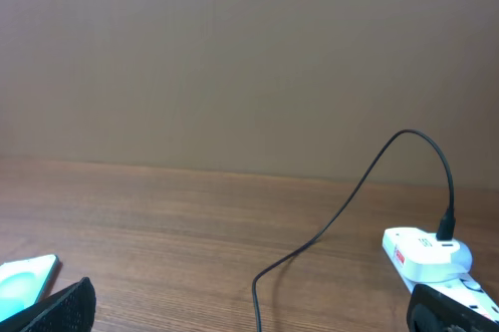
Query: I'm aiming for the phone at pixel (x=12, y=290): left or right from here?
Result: left
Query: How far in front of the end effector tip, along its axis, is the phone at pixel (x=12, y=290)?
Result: roughly 0.198 m
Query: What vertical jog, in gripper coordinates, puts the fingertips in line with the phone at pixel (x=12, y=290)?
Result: 0.187 m down
